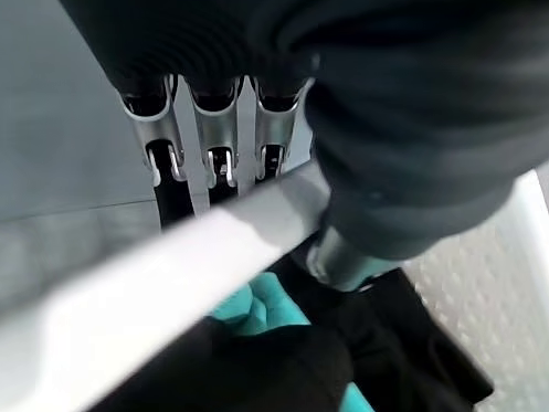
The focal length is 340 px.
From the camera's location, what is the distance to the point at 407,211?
7.4 centimetres

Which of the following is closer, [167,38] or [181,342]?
[167,38]

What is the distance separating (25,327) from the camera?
72 millimetres

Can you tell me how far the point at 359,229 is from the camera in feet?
0.276

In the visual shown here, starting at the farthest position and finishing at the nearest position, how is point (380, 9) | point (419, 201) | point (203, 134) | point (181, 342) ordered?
point (203, 134)
point (181, 342)
point (419, 201)
point (380, 9)

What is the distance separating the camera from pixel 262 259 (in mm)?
102

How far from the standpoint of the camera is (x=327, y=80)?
62 millimetres

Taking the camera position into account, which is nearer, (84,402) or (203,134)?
(84,402)

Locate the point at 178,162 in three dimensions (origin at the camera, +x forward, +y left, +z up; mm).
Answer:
(145, 41, 18)

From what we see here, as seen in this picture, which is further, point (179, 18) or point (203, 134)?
point (203, 134)

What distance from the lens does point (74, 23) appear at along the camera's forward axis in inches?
2.77

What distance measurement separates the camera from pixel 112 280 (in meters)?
0.081

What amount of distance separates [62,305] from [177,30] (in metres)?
0.065

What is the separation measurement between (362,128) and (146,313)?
0.209 feet

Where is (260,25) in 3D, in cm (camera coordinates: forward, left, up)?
(6.1, 0.2, 3.1)

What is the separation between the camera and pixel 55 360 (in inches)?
2.78

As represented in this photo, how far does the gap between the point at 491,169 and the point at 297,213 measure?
54 millimetres

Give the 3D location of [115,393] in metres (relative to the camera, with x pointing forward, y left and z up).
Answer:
(0.087, 0.042, -0.050)

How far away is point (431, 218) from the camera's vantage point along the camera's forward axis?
7.4cm

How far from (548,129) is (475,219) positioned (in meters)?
0.022

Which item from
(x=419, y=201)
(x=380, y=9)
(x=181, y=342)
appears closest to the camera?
(x=380, y=9)

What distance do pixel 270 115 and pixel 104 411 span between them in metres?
0.096

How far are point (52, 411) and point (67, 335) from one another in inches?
0.60
